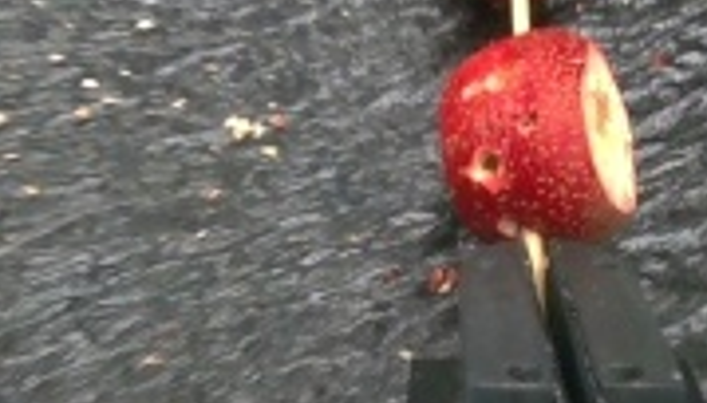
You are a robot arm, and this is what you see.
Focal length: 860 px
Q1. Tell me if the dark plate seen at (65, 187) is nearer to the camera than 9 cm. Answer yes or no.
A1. No

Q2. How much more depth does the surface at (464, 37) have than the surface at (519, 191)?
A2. Depth difference is 5.3 cm.

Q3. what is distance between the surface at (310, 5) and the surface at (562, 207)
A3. Approximately 7.5 cm.

